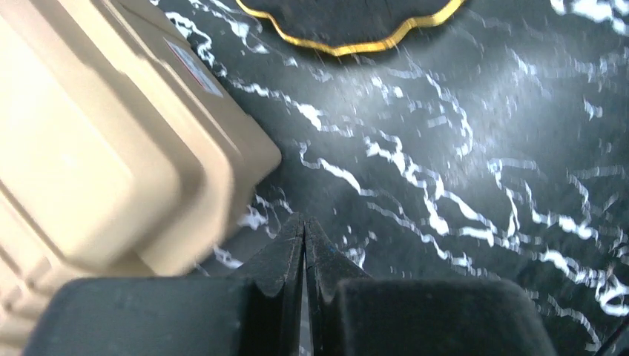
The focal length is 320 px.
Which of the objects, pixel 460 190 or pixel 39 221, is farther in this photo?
pixel 460 190

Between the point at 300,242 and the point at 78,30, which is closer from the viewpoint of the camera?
the point at 300,242

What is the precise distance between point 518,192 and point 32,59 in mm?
345

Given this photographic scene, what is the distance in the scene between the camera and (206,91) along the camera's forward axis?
0.817 ft

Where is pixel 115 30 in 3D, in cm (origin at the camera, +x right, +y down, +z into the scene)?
(-8.3, -6.5, 13.6)

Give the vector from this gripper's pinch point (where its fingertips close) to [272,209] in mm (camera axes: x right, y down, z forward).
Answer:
(-35, 12, 184)

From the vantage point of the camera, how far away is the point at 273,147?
305 mm

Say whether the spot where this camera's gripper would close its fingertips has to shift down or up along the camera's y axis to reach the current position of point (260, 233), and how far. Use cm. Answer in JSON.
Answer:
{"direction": "down", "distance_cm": 3.8}

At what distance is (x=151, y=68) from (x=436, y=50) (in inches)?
9.73

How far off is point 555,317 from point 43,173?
1.318ft

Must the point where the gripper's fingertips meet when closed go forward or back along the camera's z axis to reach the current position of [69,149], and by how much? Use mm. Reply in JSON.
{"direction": "back", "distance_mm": 35}

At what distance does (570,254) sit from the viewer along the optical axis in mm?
291

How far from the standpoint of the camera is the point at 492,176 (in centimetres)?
29.3

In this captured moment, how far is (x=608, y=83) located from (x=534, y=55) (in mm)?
64

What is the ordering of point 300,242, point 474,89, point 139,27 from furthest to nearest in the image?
1. point 474,89
2. point 139,27
3. point 300,242

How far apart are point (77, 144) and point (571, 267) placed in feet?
1.25

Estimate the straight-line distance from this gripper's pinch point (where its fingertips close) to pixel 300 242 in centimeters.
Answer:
4.3

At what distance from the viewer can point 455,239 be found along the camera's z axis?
0.31m

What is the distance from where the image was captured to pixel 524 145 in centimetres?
28.5

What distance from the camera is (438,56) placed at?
28.8 cm

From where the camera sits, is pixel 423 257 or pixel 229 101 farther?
pixel 423 257

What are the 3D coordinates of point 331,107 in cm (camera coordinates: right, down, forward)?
(2.2, -7.1, 31.0)

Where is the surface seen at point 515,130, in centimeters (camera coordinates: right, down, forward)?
(18.5, -4.5, 28.5)

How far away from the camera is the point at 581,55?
0.27m

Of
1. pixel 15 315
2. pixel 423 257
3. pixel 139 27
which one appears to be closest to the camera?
pixel 15 315

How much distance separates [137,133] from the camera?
118 millimetres

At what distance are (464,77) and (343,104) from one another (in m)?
0.11
